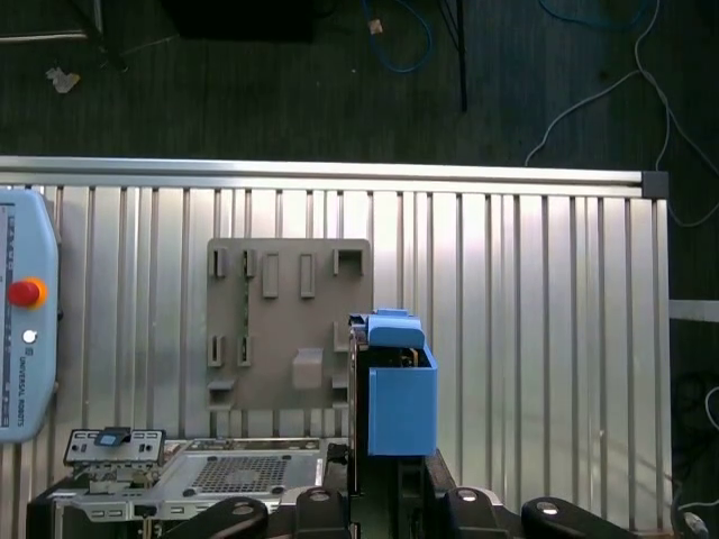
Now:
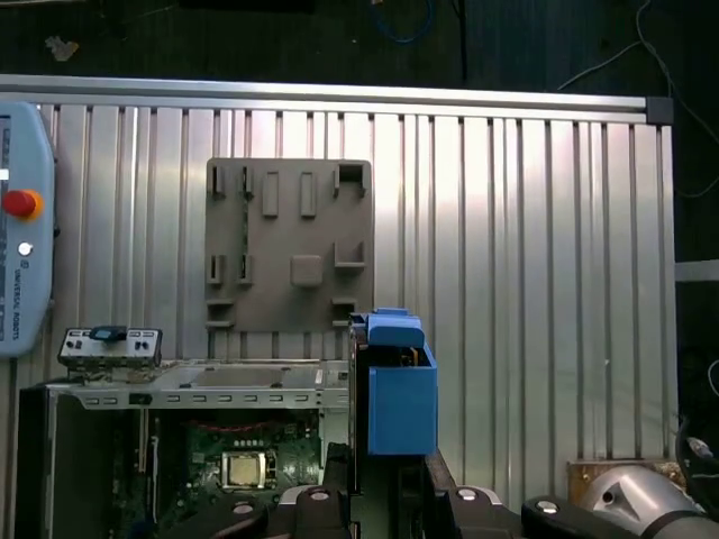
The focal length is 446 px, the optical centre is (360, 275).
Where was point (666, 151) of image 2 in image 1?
[662, 223]
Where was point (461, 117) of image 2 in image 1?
[459, 193]
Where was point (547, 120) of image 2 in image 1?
[544, 196]
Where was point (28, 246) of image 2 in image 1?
[32, 333]
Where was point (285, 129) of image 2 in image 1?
[285, 208]
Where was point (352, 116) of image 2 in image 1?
[351, 194]
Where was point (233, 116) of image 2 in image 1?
[233, 195]
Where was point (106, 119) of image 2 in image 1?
[108, 199]
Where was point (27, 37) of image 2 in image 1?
[28, 70]
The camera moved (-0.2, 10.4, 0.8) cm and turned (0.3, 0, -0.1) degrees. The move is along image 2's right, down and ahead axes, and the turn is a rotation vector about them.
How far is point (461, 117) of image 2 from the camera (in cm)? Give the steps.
Same point in image 1: (459, 193)
Lens distortion: small
Corrected for the turn = (459, 193) rotated by (-0.3, 0, 0.1) degrees = (459, 196)
Shift in y = 196 - 117 = 79 px
Pixels from centre = 196 - 275 = -79 px
Depth = (focal length · move down - pixels from centre · move ahead) / shift = (446 · 10.4 - (-79) · 0.8) / 79 = (4638.4 - (-63.2)) / 79 = 4701.6 / 79 = 59.5 cm
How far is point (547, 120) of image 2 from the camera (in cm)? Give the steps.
Same point in image 1: (544, 196)
Lens distortion: small
Corrected for the turn = (544, 196) rotated by (-0.3, 0, 0.1) degrees = (544, 199)
Shift in y = 199 - 120 = 79 px
Pixels from centre = 199 - 275 = -76 px
Depth = (focal length · move down - pixels from centre · move ahead) / shift = (446 · 10.4 - (-76) · 0.8) / 79 = (4638.4 - (-60.8)) / 79 = 4699.2 / 79 = 59.5 cm
